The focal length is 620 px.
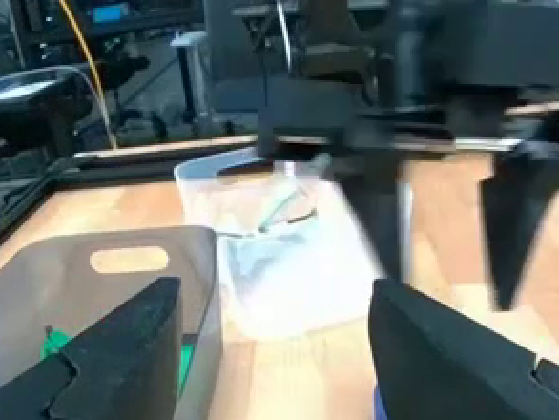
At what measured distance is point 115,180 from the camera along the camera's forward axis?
0.819 metres

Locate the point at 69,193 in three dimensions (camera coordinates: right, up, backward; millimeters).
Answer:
(-279, 21, -796)

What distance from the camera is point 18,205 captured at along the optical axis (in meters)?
0.730

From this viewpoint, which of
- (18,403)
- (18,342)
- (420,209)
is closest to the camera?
(18,403)

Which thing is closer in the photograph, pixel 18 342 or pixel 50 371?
pixel 50 371

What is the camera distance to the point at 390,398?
9.7 cm

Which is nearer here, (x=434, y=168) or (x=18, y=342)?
(x=18, y=342)

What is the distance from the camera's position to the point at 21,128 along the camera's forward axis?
239.1cm

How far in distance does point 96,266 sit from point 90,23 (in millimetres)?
3071

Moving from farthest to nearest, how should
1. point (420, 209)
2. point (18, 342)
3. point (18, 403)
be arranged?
point (420, 209)
point (18, 342)
point (18, 403)

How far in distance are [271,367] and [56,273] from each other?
0.175 metres

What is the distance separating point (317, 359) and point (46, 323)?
20.6cm

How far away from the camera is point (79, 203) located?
76.0 cm

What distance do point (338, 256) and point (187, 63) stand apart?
10.451 ft

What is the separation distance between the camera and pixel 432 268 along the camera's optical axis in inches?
20.83

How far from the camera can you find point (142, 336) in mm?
81

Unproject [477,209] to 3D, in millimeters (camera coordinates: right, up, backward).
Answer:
(192, 1, -627)

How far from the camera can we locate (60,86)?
2.233m

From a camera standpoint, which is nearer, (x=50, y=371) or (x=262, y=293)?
(x=50, y=371)

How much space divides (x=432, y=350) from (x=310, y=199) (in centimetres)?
56.9

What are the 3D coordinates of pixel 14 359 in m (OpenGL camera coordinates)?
(-0.181, -0.102, -0.406)

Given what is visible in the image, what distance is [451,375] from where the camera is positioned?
0.257 ft

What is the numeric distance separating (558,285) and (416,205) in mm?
195
